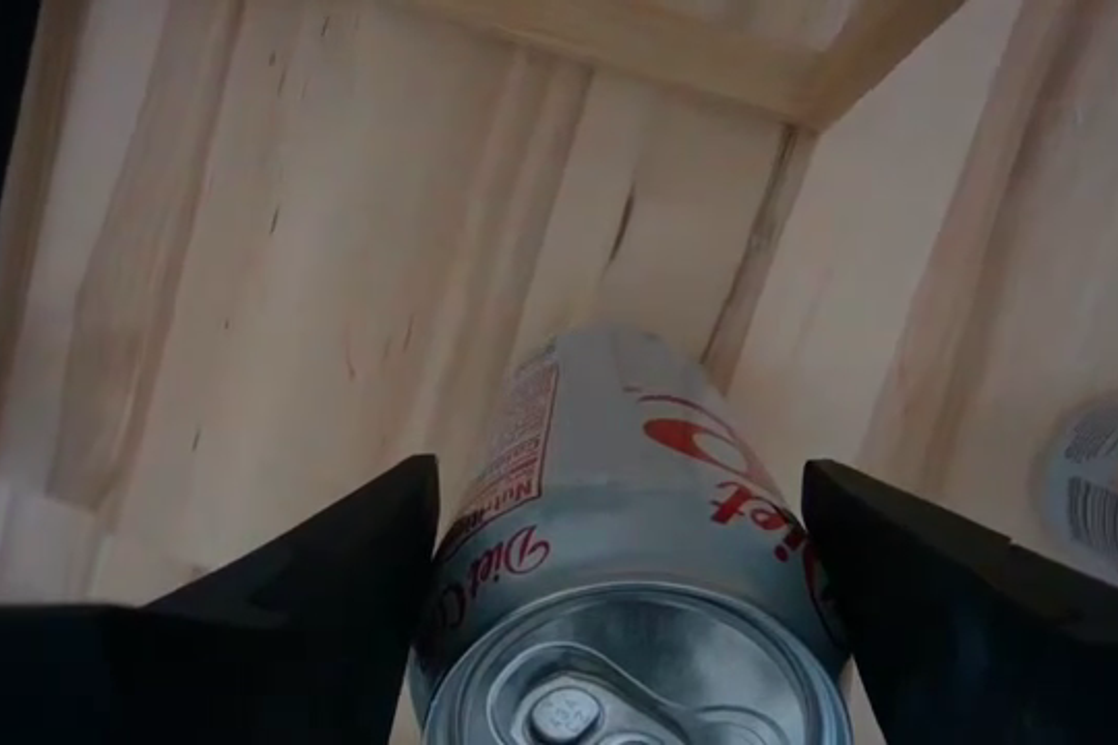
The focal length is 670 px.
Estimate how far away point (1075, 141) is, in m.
0.195
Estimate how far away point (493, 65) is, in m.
0.206
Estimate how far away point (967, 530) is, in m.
0.080
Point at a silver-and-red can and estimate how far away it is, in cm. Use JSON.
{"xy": [630, 623], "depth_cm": 8.2}
